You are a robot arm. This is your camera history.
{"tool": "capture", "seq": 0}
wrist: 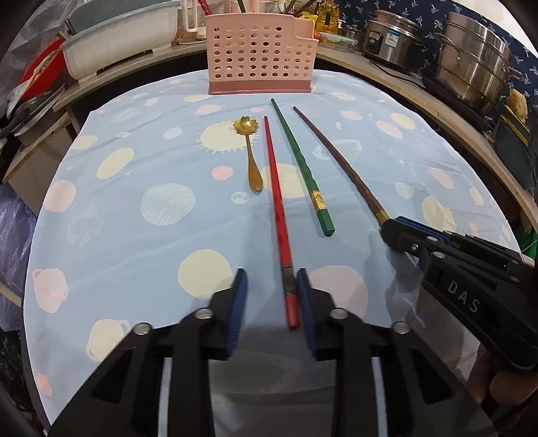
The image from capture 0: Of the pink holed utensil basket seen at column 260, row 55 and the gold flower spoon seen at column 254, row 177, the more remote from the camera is the pink holed utensil basket.
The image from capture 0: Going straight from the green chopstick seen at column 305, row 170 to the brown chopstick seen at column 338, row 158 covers 0.047 meters.
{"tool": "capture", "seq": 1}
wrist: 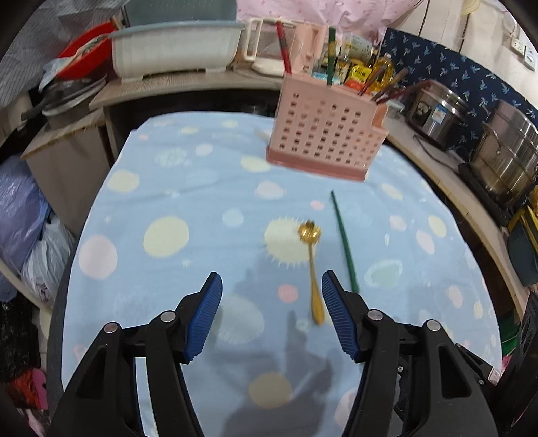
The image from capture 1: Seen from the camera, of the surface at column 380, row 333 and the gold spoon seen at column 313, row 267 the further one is the gold spoon seen at column 313, row 267.
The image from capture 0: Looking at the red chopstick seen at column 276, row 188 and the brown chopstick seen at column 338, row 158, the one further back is the brown chopstick.
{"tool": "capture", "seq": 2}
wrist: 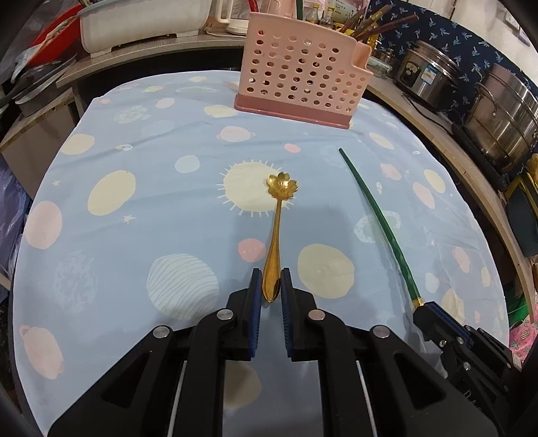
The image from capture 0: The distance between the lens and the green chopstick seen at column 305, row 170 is 0.187 meters.
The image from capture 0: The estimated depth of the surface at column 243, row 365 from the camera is 0.095 meters.
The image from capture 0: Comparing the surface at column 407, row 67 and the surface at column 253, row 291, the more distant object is the surface at column 407, row 67.
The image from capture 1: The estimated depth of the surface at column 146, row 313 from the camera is 0.150 meters.
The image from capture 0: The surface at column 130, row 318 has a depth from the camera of 0.103 meters.
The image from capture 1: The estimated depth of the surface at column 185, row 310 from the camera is 0.082 meters.
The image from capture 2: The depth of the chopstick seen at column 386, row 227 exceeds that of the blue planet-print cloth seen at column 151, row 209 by 0.035 meters.
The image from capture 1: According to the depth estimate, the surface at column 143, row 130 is 0.340 meters from the camera.
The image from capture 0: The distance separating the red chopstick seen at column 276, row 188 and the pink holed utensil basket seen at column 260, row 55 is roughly 0.253 meters.
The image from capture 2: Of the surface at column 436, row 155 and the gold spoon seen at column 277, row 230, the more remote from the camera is the surface at column 436, row 155.
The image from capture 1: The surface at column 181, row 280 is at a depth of 0.180 meters.
